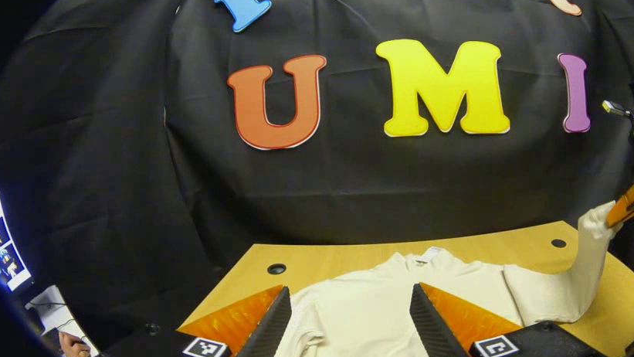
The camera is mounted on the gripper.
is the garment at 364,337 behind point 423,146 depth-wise No
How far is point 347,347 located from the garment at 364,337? Roughly 3.7 centimeters
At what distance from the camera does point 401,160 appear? Roughly 61.4 centimeters
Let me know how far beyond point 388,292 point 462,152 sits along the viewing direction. Roughly 9.8 centimeters
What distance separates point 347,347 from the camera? Roughly 31.9 centimeters
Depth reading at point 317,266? Roughly 63.6 centimeters
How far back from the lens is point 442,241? Roughly 63.9 centimeters
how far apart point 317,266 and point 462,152 Roughly 52.3 centimeters
